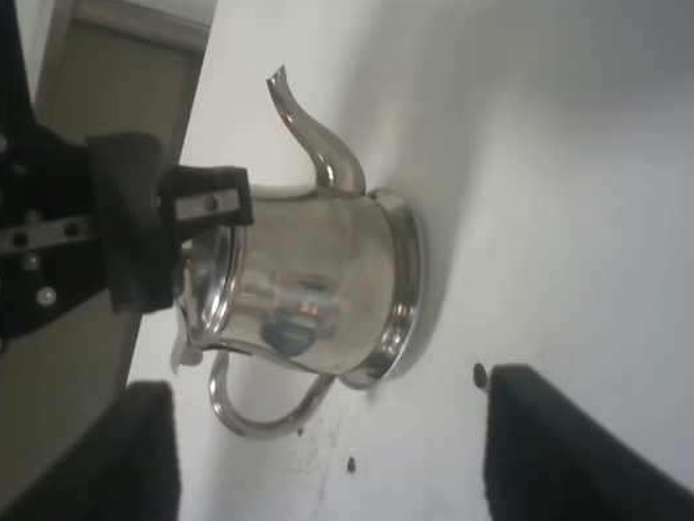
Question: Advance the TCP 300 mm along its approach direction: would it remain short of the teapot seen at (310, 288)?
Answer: no

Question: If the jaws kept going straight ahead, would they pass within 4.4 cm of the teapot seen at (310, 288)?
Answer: no

